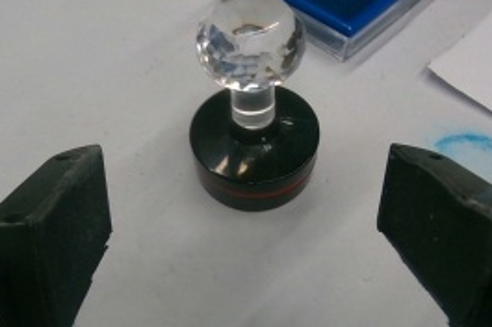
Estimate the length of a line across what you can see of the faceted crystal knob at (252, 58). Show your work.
Physical size ≈ 3.0 cm
Opposite edges: (215, 80), (302, 30)
Size in the image = √((302 - 215)² + (80 - 30)²) = 100 px
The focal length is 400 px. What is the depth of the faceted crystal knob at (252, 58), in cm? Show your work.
Depth = focal length × physical size / size in the image = 400 × 3.0 / 100 = 12.0 cm
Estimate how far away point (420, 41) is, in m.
0.21
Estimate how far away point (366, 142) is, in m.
0.18
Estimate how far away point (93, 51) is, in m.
0.23
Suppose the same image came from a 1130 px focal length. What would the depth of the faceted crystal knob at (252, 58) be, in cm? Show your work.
Depth = focal length × physical size / size in the image = 1130 × 3.0 / 100 = 33.9 cm
